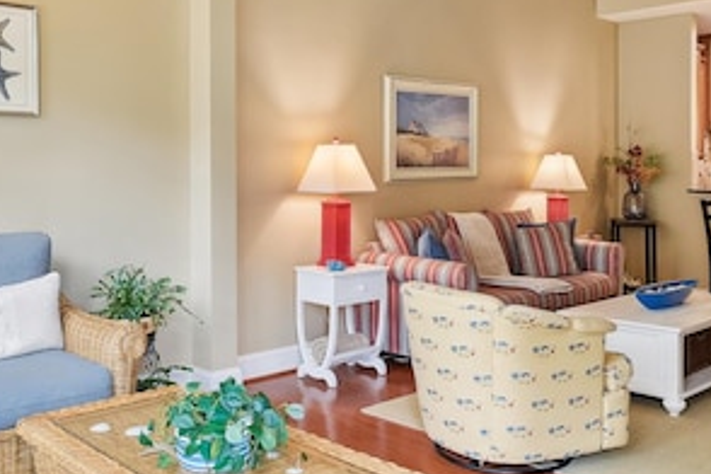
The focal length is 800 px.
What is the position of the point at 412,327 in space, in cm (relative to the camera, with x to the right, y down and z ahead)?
(24, 38, 351)

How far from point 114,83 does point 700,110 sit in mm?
6068

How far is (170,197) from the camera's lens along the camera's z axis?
436 cm

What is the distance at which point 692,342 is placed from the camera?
461 cm

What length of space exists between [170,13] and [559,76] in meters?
4.03

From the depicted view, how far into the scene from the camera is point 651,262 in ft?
25.4

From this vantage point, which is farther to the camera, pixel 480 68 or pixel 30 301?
pixel 480 68

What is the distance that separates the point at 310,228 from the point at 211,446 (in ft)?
10.6

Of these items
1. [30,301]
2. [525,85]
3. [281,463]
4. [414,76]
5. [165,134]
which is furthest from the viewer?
[525,85]

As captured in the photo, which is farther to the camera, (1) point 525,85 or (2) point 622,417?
(1) point 525,85

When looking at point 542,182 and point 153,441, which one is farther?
point 542,182

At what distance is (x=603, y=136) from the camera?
7.78m

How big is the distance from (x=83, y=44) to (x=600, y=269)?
13.4 feet

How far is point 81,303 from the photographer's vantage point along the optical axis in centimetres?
405

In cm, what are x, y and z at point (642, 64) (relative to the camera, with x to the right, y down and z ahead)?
(270, -166, 770)

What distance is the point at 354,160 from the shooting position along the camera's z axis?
486 cm

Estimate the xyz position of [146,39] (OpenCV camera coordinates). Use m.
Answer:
(-1.14, -1.07, 4.19)

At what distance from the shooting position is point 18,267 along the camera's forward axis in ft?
11.2

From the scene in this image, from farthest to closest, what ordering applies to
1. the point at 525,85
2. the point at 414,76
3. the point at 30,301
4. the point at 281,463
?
the point at 525,85 > the point at 414,76 > the point at 30,301 > the point at 281,463

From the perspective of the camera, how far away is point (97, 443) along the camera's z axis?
227cm

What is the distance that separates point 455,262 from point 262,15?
1935 millimetres

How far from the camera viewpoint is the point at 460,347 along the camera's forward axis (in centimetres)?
332

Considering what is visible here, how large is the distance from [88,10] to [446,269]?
249 cm
